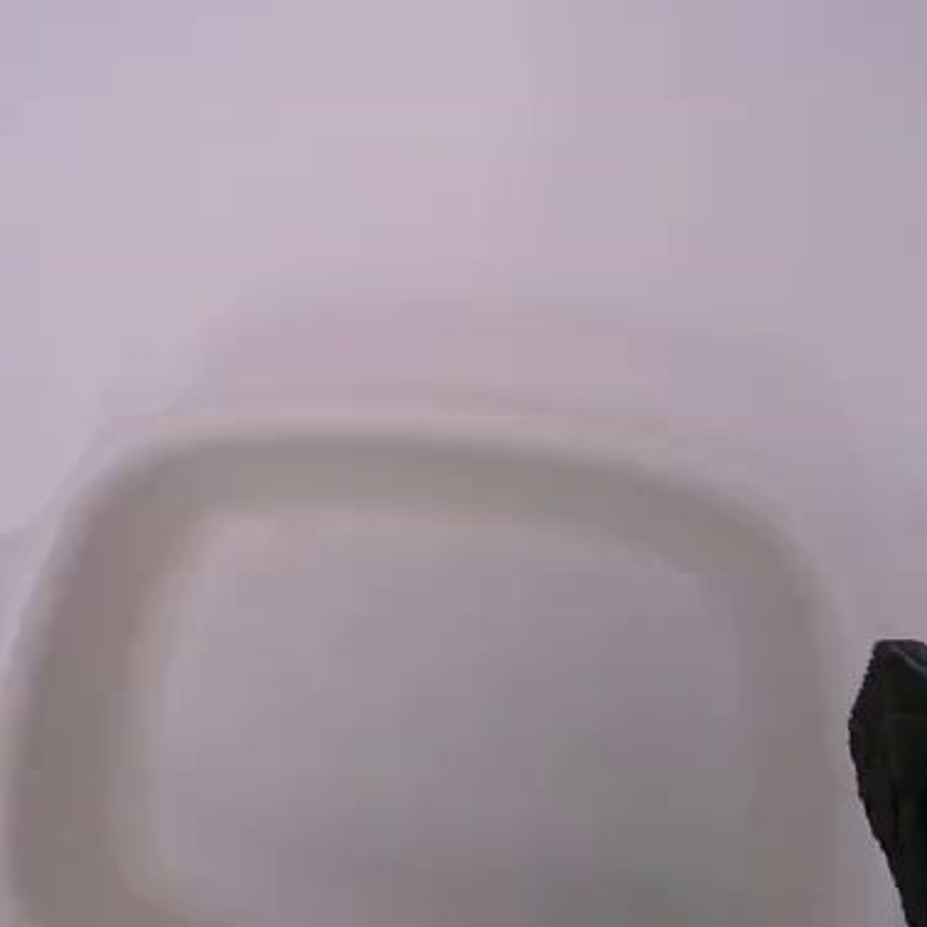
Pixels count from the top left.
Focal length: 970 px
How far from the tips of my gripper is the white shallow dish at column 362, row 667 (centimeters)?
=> 16.0 centimetres
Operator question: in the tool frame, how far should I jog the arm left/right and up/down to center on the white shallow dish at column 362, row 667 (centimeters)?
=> left by 1.0 centimetres / down by 10.9 centimetres
